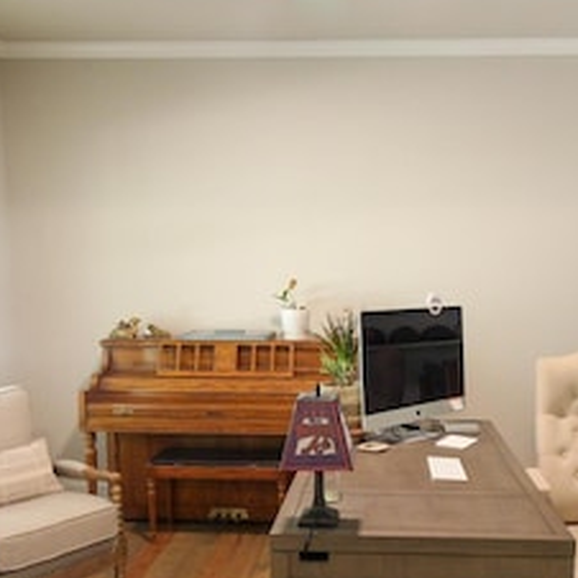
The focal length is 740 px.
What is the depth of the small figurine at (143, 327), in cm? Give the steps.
Opposite edges: (107, 335), (171, 335)
Physical size ≈ 35.5 cm
Size in pixels = 171 - 107 = 64 px
Depth = focal length · physical size / size in pixels = 740 · 35.5 / 64 = 410.5 cm
